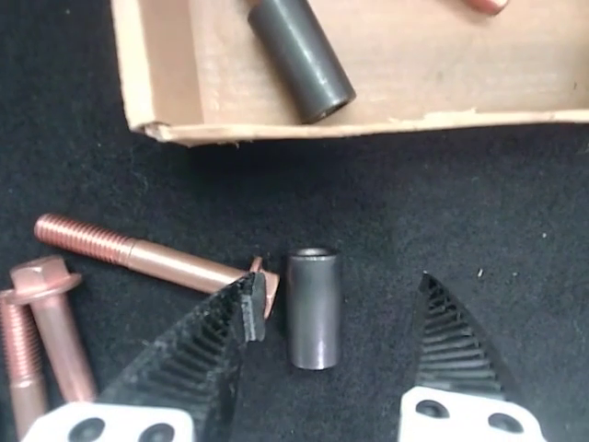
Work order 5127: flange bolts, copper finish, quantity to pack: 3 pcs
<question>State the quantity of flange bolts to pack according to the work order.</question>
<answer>3 pcs</answer>
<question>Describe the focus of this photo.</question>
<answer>slightly soft</answer>
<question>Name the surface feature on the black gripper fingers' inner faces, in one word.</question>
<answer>ridges</answer>
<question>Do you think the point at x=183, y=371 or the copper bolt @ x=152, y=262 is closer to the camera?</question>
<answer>the point at x=183, y=371</answer>
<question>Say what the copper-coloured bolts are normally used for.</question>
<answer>fastening parts together</answer>
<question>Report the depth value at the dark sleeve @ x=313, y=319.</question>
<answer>12.8 centimetres</answer>
